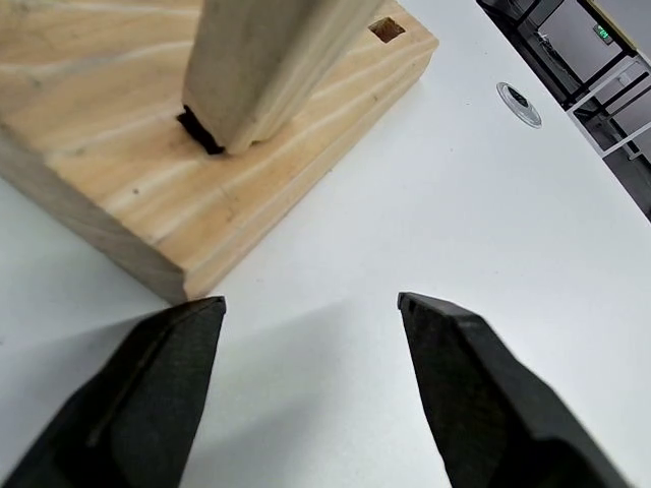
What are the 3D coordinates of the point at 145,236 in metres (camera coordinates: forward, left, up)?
(0.071, 0.040, 0.008)

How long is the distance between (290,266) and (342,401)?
5.1 cm

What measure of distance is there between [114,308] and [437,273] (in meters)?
0.132

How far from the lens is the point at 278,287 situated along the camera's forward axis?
114 millimetres

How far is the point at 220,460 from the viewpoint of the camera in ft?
0.281

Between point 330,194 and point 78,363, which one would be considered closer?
point 78,363

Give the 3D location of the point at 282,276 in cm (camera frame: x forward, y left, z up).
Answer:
(11.6, 1.5, -0.3)

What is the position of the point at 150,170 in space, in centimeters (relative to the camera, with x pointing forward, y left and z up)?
(7.5, 4.1, 2.4)

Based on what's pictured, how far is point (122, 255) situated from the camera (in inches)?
3.37

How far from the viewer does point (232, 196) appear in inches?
3.28

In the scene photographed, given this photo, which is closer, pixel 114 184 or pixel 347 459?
pixel 114 184

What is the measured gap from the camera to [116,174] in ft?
0.235

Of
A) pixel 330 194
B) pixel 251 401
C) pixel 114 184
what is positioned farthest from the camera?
pixel 330 194

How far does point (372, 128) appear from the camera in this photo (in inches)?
7.12

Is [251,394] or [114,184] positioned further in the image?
[251,394]

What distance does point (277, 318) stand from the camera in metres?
0.109

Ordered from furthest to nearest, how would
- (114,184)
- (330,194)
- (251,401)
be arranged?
(330,194) → (251,401) → (114,184)

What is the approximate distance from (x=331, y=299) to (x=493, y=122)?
9.04 inches

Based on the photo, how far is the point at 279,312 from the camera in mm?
110

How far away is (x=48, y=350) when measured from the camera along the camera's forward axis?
0.266ft

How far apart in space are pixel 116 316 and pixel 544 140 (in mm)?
344

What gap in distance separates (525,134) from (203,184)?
0.956ft

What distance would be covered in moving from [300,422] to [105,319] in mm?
66
